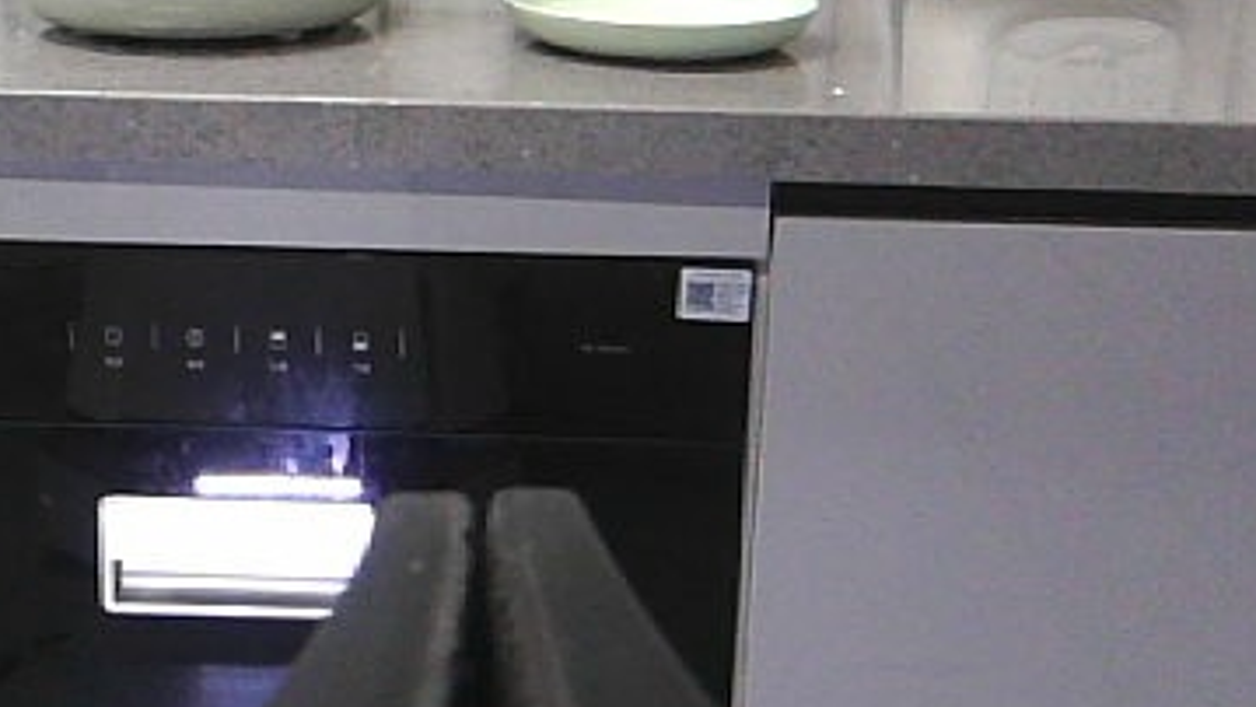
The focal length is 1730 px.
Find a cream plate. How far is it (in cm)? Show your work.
Location: (621, 29)
Edge pixels: (516, 15), (809, 15)
Size in pixels = 809 − 516 = 293 px
True size ≈ 17.5 cm
Distance from the camera = focal length × true size / size in pixels = 1730 × 17.5 / 293 = 103.3 cm
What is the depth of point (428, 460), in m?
1.002
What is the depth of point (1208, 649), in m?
1.009
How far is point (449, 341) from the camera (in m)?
0.981
